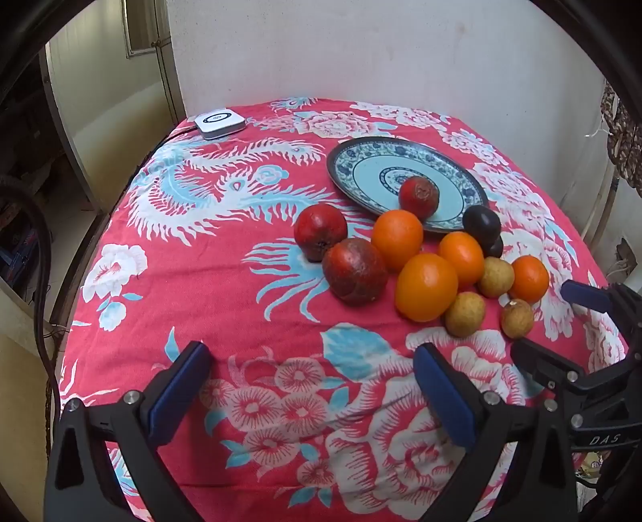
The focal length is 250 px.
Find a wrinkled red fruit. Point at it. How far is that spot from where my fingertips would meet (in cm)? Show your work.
Where the fingertips would meet: at (309, 339), depth ≈ 13.1 cm
Wrinkled red fruit: at (355, 272), depth ≈ 11.2 cm
Forward = object depth − fingertip depth = 11.2 − 13.1 = -1.9 cm
Right of the fingertips ≈ 2.1 cm
Down from the fingertips ≈ -3.6 cm
Straight-line distance = √(forward² + right² + down²) = √((-1.9)² + 2.1² + (-3.6)²) = 4.6 cm
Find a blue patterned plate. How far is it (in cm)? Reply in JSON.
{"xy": [371, 167], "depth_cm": 20.7}
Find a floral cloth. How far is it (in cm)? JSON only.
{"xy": [311, 421], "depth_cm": 9.3}
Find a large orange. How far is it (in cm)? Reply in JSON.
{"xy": [426, 283], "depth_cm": 10.6}
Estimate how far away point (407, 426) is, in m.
0.09
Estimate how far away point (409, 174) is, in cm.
20.5
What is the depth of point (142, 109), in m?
1.20
